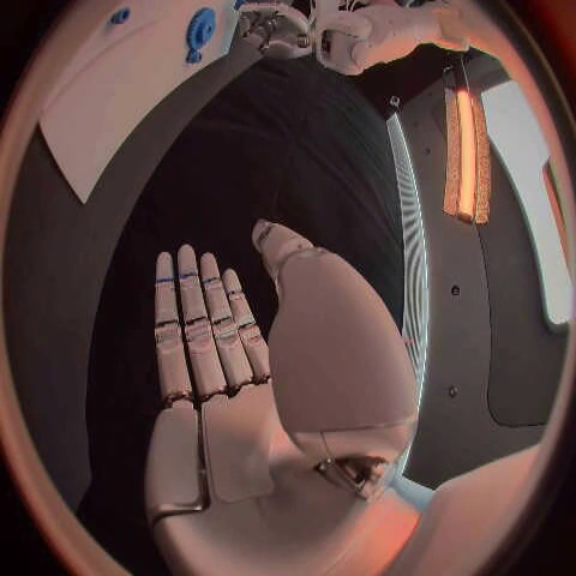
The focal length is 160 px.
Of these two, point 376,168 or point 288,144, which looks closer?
point 288,144

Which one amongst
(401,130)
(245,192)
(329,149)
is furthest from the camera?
(401,130)

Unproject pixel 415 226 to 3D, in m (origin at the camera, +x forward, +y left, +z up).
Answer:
(1.246, -1.298, 0.492)

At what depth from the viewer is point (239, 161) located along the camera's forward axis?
0.628 m

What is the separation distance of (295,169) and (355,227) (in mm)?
448

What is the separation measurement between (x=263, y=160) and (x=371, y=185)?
85.2cm

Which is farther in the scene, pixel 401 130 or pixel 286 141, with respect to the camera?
pixel 401 130

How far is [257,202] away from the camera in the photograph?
0.653 metres

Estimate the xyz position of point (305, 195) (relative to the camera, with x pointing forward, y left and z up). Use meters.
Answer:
(0.762, -0.107, 0.376)

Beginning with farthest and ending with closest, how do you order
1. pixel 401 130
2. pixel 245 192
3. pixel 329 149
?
pixel 401 130 → pixel 329 149 → pixel 245 192

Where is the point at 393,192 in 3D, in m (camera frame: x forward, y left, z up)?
(1.196, -0.999, 0.705)

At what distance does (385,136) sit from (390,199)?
84.7 cm

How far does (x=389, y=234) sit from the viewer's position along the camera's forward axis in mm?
1079

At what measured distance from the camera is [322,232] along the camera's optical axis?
2.585 feet

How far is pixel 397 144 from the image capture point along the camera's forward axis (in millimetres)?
1390

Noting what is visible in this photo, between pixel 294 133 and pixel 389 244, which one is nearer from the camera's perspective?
pixel 294 133

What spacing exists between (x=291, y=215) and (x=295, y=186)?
13.9cm

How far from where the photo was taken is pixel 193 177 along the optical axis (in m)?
0.528

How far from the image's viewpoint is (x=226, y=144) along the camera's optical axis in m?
0.606

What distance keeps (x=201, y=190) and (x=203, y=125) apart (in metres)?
0.306

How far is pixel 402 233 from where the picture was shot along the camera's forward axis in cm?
119.4

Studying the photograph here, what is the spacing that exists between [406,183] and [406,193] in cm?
14.1

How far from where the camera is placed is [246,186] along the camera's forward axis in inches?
25.01
